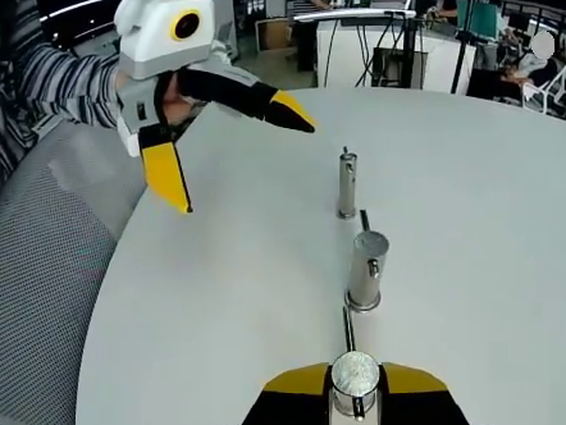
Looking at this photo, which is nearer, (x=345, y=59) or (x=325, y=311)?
(x=325, y=311)

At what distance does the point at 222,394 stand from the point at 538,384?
0.231 m

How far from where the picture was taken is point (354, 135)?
35.8 centimetres

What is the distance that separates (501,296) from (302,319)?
163 mm

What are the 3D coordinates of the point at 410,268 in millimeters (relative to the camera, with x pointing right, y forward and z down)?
(101, 195, 44)

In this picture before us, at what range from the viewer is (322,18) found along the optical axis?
1.510 ft

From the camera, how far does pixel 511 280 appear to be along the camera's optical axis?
0.539 ft

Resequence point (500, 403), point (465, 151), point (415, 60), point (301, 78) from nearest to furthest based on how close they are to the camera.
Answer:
1. point (500, 403)
2. point (465, 151)
3. point (415, 60)
4. point (301, 78)

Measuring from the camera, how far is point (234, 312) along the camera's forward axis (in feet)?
0.634

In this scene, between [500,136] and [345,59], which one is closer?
[500,136]

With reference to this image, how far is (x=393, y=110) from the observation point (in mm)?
412

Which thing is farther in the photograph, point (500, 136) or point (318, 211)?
point (500, 136)

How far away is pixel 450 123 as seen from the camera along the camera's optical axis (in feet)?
1.221

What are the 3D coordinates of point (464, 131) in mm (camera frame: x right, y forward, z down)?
(281, 352, -143)

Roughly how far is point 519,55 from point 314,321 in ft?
8.376

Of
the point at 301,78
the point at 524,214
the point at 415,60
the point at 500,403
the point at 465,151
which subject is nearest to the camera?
the point at 500,403

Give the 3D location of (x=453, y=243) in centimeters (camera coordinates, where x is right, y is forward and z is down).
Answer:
(15.0, 20.4, 2.5)

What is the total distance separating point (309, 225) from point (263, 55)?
5.143 m

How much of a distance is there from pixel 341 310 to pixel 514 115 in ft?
1.942

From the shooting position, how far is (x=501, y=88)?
1.485 m

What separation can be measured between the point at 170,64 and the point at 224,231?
16.1 cm

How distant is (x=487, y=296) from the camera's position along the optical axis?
161 millimetres

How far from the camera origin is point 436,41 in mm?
1394
